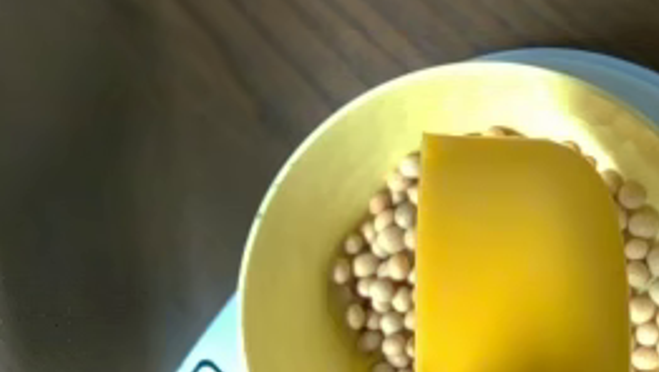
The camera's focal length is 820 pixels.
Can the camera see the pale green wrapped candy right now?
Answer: No
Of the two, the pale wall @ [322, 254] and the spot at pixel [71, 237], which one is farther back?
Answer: There isn't a pale wall in this view.
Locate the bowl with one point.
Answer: [287, 292]
